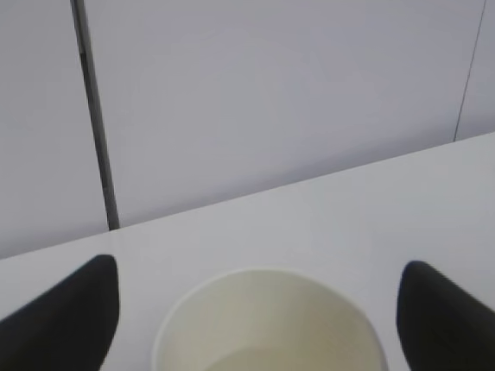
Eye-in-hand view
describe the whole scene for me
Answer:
a pale, cream-coloured rounded object sits at the bottom middle of the view, between two blurry dark gripper tips. behind it is a plain white surface that meets light grey panels at a slanted edge. there's a dark vertical gap between the panels on the left and a thinner line on the right.
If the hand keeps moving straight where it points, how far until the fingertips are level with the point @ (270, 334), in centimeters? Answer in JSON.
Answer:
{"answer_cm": 4.2}
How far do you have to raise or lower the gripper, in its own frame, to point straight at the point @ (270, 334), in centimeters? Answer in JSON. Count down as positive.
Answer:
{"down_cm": 5.5}
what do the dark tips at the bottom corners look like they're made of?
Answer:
they look like black rubber or soft plastic, though they're too blurry to be sure.
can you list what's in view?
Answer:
pale rounded object, white surface, light grey panels, dark gripper tips
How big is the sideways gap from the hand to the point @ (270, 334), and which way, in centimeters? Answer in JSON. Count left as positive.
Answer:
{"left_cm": -0.4}
